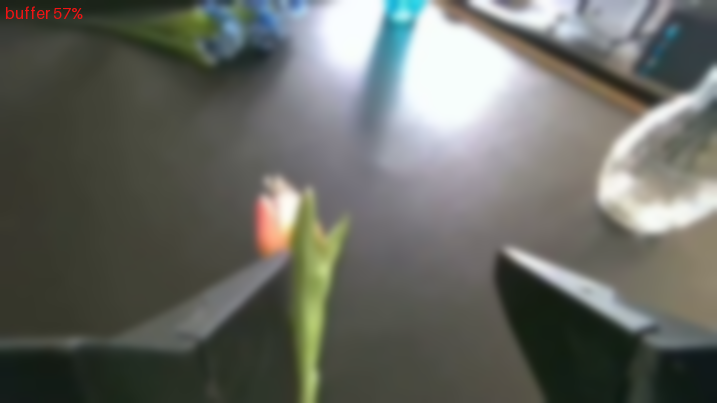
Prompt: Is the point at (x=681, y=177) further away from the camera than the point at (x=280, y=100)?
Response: Nope.

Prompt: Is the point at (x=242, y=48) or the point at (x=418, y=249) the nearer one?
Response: point at (x=418, y=249)

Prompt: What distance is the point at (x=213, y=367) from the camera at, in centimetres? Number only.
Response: 6.2

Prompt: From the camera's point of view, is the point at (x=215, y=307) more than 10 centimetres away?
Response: Nope.

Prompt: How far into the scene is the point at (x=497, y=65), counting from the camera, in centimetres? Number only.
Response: 47.7

